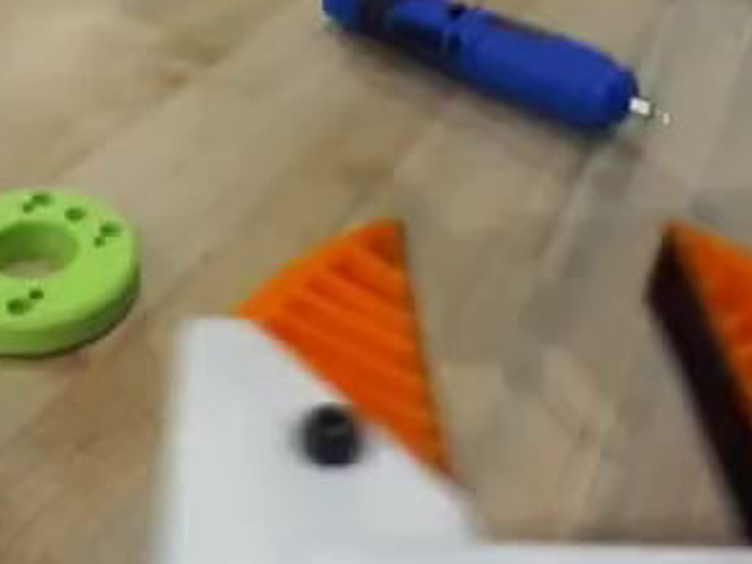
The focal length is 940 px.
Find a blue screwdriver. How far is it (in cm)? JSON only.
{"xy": [480, 47], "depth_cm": 55.1}
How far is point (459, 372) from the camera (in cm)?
39.2
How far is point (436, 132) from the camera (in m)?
0.54
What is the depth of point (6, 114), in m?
0.51
